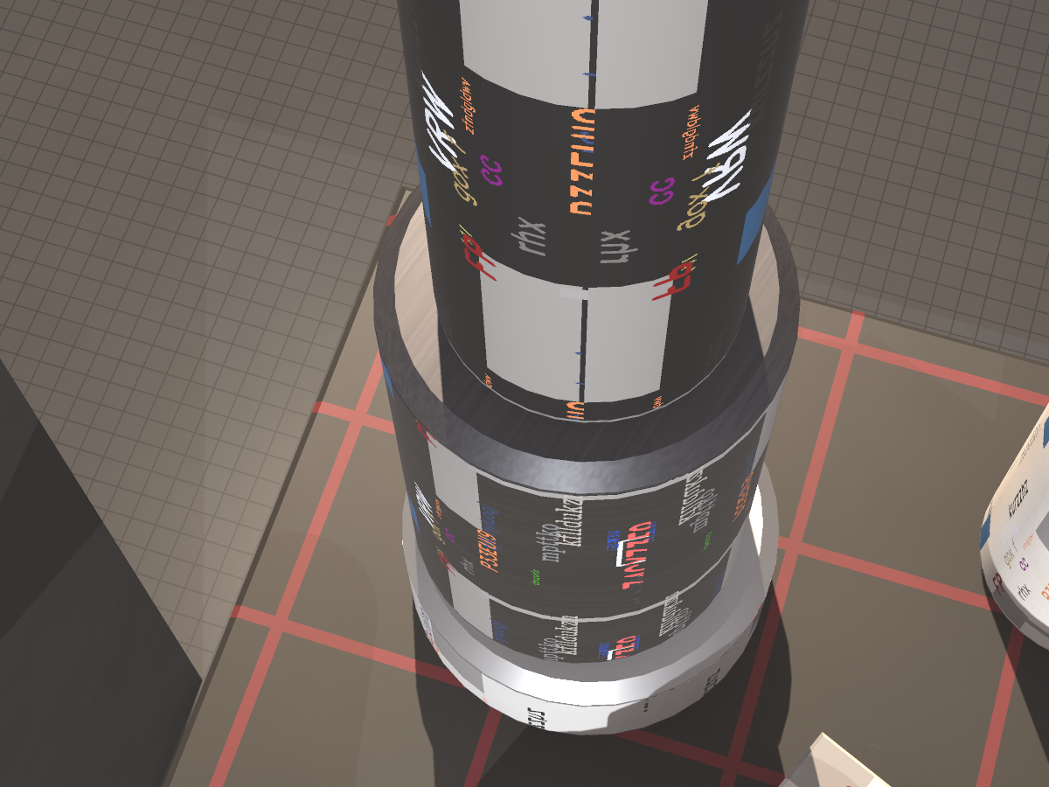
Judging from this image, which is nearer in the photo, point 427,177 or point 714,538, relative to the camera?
point 427,177

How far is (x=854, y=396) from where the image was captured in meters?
0.48

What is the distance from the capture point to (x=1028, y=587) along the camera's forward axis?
0.43 m

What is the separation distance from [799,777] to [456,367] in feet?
0.43

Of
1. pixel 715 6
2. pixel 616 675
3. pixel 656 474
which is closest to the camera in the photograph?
pixel 715 6

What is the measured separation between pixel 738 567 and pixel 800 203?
0.95m

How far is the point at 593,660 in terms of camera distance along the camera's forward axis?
40.8 cm

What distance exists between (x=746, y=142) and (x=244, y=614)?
0.803 feet

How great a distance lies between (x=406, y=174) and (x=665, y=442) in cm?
106.1

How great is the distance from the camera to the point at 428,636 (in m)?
0.44

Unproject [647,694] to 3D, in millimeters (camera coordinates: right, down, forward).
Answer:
(27, 65, 414)

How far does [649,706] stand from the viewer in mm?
422

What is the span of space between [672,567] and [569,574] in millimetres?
21

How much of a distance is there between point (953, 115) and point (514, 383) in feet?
3.70

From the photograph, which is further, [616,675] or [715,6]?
[616,675]

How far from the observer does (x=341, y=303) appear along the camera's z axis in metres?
1.32

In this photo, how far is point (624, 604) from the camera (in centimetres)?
37.4

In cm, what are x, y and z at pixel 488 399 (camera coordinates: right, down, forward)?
(-0.6, 0.1, 31.9)

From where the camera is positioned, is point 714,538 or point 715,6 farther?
point 714,538

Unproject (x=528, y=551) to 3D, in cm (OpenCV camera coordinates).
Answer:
(0.1, 2.9, 34.7)

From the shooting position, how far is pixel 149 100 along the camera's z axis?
4.549 feet

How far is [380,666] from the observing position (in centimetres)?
45.0

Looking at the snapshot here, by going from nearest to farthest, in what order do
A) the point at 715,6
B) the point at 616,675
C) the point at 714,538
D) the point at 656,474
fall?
the point at 715,6, the point at 656,474, the point at 714,538, the point at 616,675
